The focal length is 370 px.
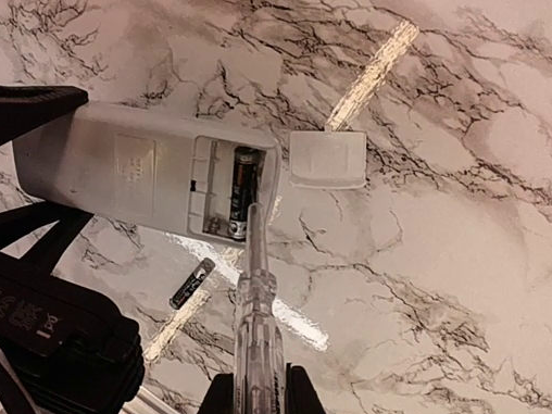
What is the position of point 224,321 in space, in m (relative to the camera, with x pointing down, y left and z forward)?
(0.084, 0.037, 0.266)

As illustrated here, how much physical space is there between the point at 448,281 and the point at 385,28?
0.578 feet

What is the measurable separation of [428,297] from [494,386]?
115 mm

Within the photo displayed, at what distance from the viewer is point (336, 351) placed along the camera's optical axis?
261mm

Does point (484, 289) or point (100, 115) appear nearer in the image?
point (100, 115)

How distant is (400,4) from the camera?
21.3 centimetres

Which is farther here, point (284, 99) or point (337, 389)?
point (337, 389)

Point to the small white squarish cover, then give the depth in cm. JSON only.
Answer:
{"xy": [326, 158], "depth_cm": 23.6}

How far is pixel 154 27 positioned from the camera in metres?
0.23

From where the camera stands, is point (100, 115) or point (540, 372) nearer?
point (100, 115)

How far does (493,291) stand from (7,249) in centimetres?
40.8

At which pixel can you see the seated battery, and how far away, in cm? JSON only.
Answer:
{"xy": [245, 190], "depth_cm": 15.5}

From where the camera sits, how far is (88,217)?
17.0 centimetres

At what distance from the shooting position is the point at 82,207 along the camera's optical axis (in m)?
0.16

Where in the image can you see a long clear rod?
(259, 321)

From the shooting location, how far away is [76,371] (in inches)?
2.65

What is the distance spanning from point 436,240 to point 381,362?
10.0 cm

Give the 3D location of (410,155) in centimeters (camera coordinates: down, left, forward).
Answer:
(-3.2, -8.7, 23.1)

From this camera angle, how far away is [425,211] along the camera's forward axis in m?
0.24

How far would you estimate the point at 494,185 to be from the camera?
22.7 centimetres
